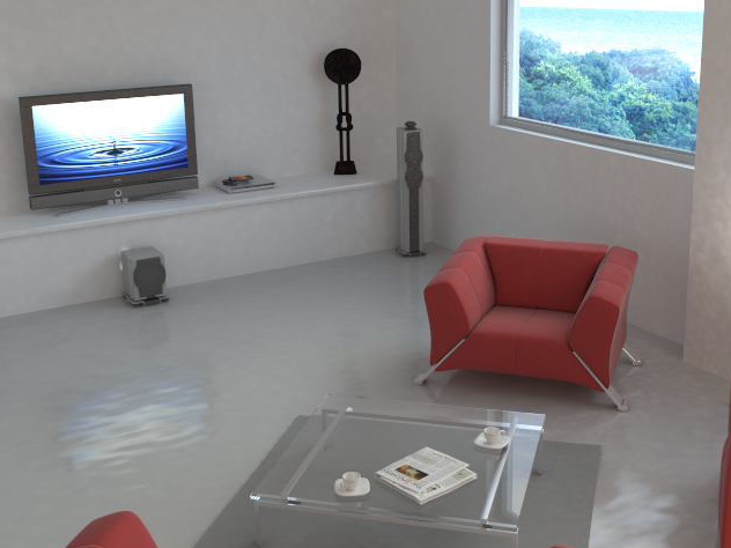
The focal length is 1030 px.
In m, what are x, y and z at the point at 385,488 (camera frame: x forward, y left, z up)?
(4.54, -0.09, -0.94)

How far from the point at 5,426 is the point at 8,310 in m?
1.99

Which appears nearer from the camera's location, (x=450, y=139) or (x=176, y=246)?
(x=176, y=246)

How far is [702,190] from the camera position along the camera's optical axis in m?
6.20

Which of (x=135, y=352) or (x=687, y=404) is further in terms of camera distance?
(x=135, y=352)

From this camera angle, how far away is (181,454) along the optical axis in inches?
218

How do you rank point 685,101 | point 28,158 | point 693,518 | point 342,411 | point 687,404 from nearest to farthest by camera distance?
1. point 693,518
2. point 342,411
3. point 687,404
4. point 685,101
5. point 28,158

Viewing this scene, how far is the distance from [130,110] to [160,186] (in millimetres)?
676

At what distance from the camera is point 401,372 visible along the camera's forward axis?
6521 millimetres

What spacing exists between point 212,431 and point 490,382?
1734 mm

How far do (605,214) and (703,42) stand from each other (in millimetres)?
1648

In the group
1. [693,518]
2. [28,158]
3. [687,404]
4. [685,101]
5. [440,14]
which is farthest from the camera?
[440,14]

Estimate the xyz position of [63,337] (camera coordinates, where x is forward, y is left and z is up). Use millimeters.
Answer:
(7274, 2124, -440)

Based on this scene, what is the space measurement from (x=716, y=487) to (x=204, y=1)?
5.63 m

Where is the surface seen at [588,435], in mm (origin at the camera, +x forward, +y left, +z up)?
(5632, -1215, -878)

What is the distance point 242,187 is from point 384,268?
1379 millimetres

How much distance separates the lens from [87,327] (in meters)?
7.45

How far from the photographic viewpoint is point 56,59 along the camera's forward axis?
7.99 metres

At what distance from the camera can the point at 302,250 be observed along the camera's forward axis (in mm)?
8809

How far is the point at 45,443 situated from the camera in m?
5.70

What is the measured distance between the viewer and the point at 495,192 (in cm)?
843

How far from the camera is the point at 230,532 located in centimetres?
476
